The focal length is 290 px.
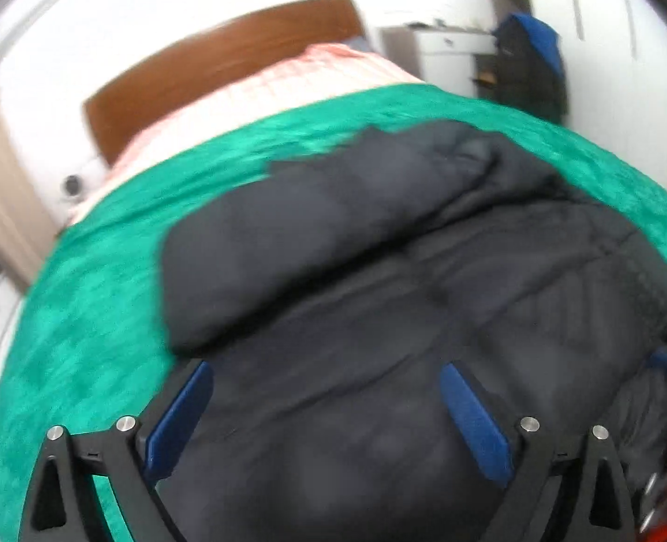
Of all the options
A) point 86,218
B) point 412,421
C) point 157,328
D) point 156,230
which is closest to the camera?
point 412,421

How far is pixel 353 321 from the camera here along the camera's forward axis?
218mm

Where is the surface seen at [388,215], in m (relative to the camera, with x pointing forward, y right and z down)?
(0.253, 0.050, -0.050)

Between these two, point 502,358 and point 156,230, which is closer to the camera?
point 502,358

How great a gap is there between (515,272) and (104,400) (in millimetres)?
446

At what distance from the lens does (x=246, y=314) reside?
0.741 feet

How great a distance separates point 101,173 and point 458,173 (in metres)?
2.28

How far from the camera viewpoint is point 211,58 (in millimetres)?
1294

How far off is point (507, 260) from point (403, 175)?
13.1 cm

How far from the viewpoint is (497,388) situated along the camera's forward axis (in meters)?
0.15

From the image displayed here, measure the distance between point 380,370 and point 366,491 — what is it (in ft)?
0.26

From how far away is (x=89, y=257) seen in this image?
0.50 meters

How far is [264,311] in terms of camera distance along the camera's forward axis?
9.42 inches

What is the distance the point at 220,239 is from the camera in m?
0.27

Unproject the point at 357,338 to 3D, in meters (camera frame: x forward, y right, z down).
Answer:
(0.202, 0.017, 0.048)

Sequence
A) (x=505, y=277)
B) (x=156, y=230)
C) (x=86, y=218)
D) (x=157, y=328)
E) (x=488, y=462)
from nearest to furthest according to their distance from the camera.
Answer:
(x=488, y=462)
(x=505, y=277)
(x=157, y=328)
(x=156, y=230)
(x=86, y=218)

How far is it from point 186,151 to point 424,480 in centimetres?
112.7

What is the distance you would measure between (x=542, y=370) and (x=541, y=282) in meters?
0.08

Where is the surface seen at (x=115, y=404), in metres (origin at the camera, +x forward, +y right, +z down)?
(0.227, -0.243, 0.147)

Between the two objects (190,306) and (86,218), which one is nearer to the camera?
(190,306)

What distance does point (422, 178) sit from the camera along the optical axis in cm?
26.8

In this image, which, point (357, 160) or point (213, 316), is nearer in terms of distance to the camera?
point (213, 316)

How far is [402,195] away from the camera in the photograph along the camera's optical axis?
26.1 cm
